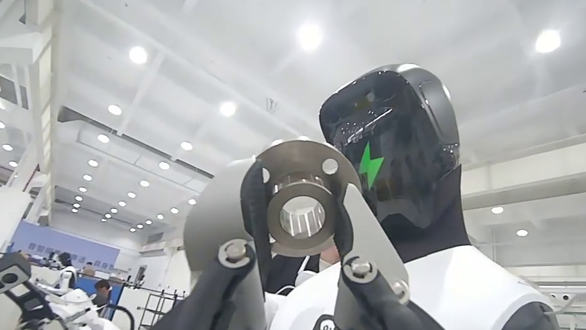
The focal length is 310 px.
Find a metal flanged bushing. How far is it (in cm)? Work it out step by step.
Position in the image: (306, 173)
Edge pixels: (303, 140), (320, 251)
Size in pixels = sqrt((320 - 303)**2 + (251 - 140)**2) = 112 px
Actual size ~ 5.0 cm
Distance = focal length * actual size / size in pixels = 310 * 5.0 / 112 = 13.8 cm
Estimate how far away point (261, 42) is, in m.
4.726
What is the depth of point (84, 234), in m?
7.001
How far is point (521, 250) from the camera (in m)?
6.793
